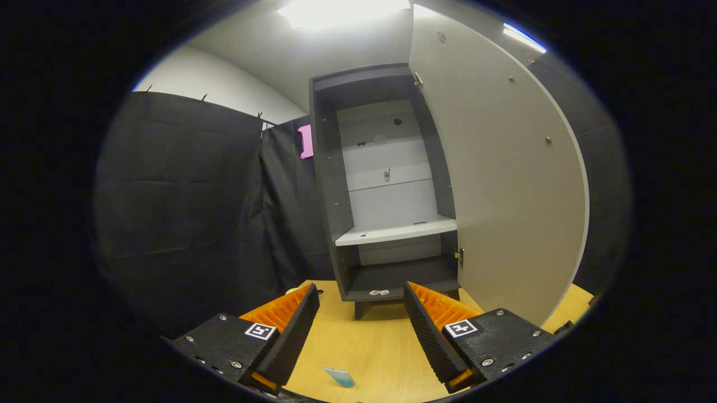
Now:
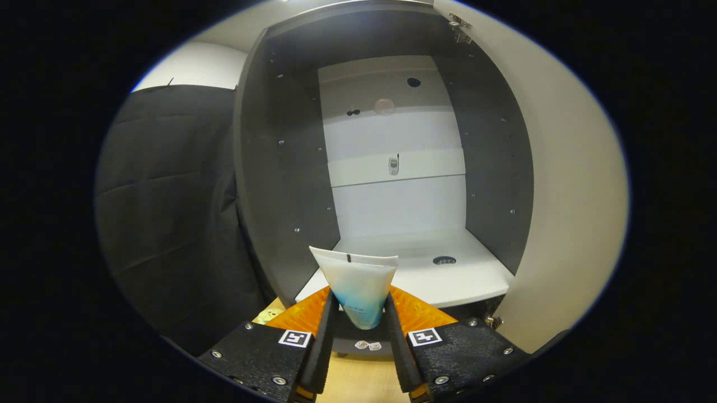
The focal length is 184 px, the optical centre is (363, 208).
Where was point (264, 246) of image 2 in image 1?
[325, 203]
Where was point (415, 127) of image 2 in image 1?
[399, 152]
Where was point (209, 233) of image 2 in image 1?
[238, 234]
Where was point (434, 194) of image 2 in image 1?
[414, 191]
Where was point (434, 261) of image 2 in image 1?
[414, 223]
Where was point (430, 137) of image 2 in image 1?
[408, 157]
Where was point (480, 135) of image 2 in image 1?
[434, 152]
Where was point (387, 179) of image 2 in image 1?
[383, 185]
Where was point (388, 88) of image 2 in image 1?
[382, 127]
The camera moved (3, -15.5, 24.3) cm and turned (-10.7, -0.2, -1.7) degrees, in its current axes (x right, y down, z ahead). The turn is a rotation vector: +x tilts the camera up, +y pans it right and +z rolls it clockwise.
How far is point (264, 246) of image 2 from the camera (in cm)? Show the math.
Match in image 1: (325, 203)
Lens distortion: too large to triangulate
Estimated depth ≈ 19.8 cm
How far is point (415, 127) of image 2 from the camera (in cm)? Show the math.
Match in image 1: (399, 152)
Lens distortion: too large to triangulate
Estimated depth ≈ 39.4 cm
